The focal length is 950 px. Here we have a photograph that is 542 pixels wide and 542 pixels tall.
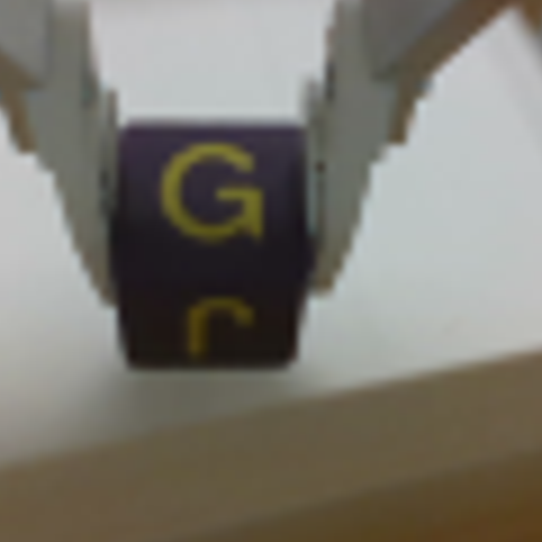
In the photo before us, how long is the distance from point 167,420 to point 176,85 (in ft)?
0.34

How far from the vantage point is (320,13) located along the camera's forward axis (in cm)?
29.8

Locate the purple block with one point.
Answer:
[221,239]

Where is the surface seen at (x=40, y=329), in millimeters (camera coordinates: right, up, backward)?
(-55, -14, -224)

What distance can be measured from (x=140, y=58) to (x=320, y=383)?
114 mm

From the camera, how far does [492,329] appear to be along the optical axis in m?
0.25

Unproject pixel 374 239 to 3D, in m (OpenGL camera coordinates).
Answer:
(0.028, 0.009, -0.256)

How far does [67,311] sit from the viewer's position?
22.8 cm

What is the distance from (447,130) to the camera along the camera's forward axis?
0.932 ft

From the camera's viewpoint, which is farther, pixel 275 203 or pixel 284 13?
pixel 284 13

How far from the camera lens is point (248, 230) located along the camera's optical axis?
19.1 centimetres

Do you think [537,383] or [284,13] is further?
[284,13]

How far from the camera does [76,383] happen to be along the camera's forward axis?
0.22 metres

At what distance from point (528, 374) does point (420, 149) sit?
0.11m

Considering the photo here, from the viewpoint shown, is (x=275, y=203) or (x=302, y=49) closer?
(x=275, y=203)

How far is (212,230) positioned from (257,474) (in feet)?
0.16

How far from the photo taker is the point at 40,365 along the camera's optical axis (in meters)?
0.22

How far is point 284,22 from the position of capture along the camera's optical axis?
0.29 m
